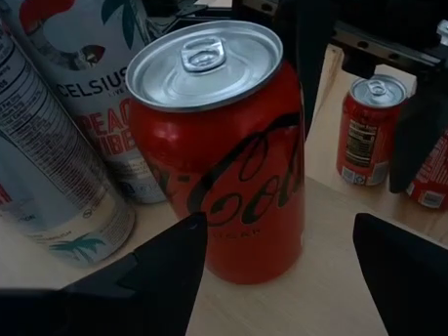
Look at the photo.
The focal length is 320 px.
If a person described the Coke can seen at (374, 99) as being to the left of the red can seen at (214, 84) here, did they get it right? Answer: no
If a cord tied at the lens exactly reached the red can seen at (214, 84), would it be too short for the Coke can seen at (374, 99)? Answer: yes
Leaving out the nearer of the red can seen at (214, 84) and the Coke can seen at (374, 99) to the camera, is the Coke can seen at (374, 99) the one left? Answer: yes
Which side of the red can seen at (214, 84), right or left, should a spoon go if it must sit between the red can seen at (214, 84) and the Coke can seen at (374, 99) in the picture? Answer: right
